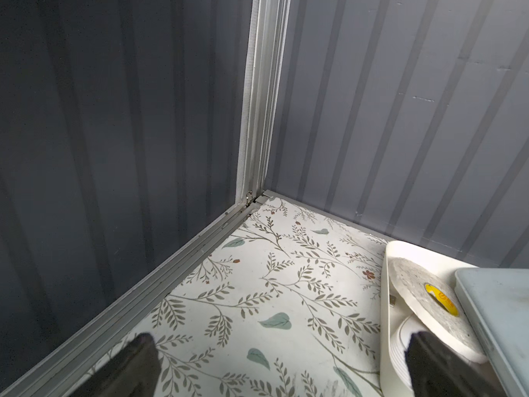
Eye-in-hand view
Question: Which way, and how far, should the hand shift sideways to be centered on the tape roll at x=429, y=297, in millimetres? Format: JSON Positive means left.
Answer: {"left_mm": -151}

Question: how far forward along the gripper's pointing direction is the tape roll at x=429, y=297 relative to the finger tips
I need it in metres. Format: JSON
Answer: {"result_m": 0.129}

